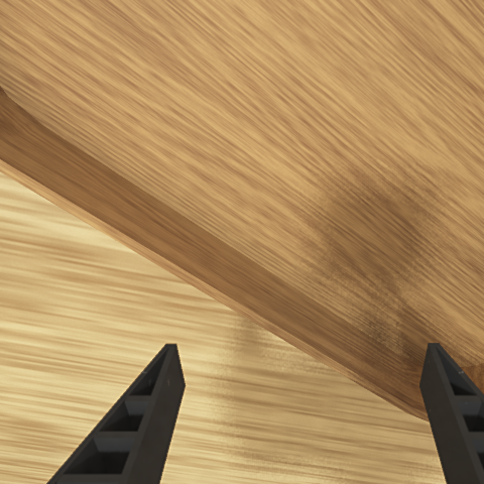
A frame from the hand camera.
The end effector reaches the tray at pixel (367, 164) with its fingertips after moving 0.027 metres to the right, 0.033 metres up and 0.076 metres forward.
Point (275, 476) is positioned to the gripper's left.
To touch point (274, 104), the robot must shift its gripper 0.010 metres to the left, 0.056 metres up and 0.077 metres forward.
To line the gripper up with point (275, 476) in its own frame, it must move 0.182 metres down.
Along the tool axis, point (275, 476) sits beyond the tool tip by 0.071 metres.
